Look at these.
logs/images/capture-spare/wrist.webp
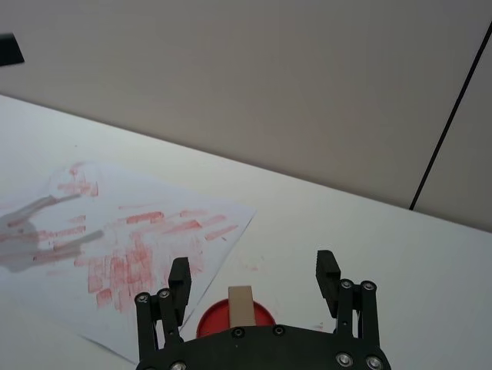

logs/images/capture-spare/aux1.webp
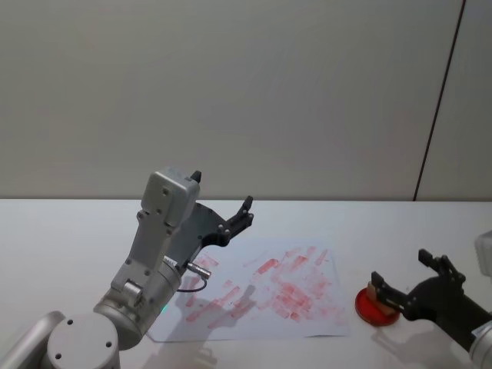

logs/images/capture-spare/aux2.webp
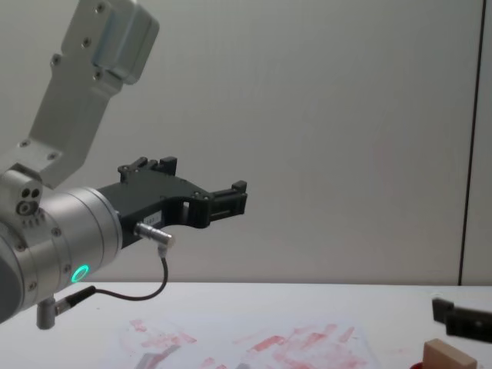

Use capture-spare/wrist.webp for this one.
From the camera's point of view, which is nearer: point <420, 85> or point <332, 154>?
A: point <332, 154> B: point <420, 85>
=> B
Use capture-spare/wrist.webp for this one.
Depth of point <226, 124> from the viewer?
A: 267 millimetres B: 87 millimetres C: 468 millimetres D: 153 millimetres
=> C
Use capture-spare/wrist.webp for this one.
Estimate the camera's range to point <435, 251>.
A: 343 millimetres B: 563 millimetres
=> A
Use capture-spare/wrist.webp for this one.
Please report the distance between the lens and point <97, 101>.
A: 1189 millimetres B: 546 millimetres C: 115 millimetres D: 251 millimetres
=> B
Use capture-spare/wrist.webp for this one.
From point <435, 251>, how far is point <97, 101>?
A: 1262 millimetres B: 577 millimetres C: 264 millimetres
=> B
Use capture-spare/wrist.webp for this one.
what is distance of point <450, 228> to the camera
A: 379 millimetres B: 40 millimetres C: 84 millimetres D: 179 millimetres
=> A
